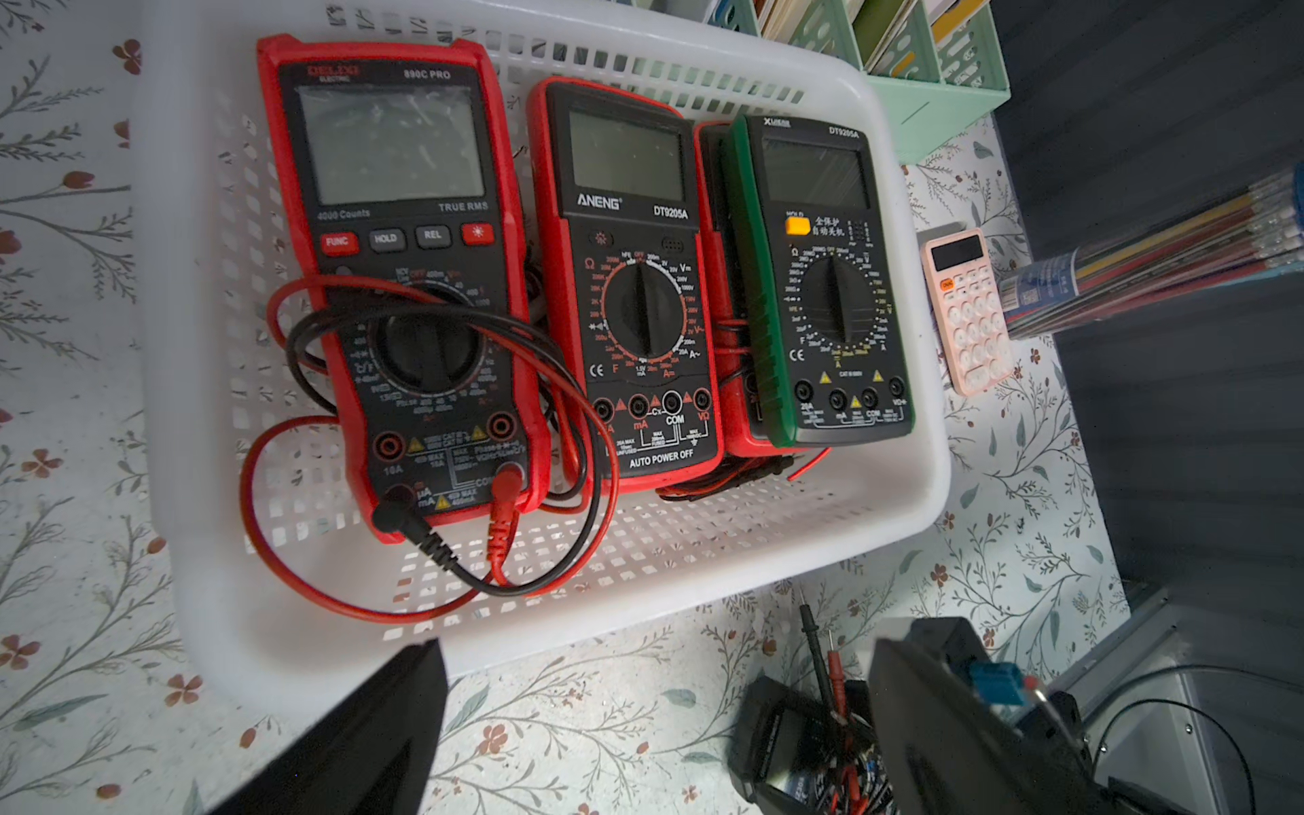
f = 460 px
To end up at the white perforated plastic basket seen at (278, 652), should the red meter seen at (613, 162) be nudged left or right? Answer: Left.
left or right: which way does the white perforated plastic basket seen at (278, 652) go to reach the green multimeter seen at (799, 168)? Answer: Right.
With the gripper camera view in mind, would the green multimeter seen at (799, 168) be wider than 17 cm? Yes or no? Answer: No.
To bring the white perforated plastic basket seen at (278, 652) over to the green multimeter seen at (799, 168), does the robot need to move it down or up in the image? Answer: Up.
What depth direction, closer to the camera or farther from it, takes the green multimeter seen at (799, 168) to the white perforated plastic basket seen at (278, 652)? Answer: Closer.
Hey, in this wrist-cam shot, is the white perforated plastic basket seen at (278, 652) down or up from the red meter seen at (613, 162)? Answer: Down.
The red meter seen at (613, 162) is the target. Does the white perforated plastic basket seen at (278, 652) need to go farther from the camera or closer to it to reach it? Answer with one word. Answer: Farther.
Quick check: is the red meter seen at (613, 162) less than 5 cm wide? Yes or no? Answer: No.
